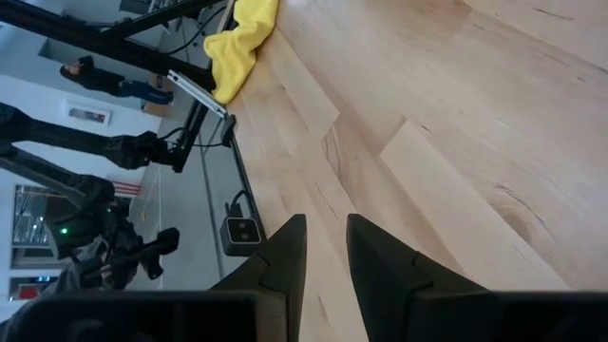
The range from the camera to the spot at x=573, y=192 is 17 cm.
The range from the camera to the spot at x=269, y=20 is 52 cm.
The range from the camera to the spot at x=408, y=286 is 6 cm.
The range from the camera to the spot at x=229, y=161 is 58 cm.
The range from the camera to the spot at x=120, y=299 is 4 cm.
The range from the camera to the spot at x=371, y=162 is 29 cm.
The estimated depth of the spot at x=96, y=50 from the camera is 58 cm.
